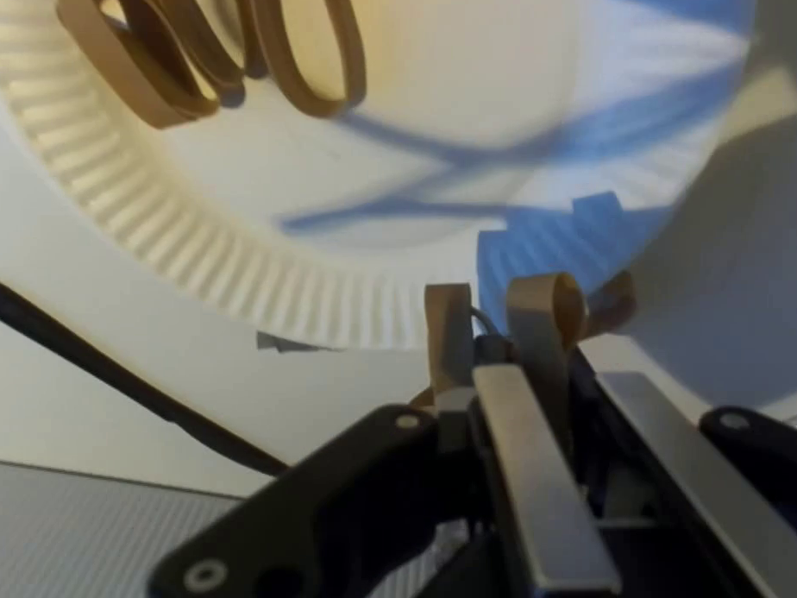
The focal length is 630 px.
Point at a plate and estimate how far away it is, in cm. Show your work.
Location: (507, 167)
Edges: (36, 163), (703, 163)
Apparent size = 703 - 36 = 667 px
Physical size ≈ 21.3 cm
Distance from the camera = focal length · physical size / apparent size = 630 · 21.3 / 667 = 20.1 cm
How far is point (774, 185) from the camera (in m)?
0.207
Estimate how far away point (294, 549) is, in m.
0.084
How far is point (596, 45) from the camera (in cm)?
18.2
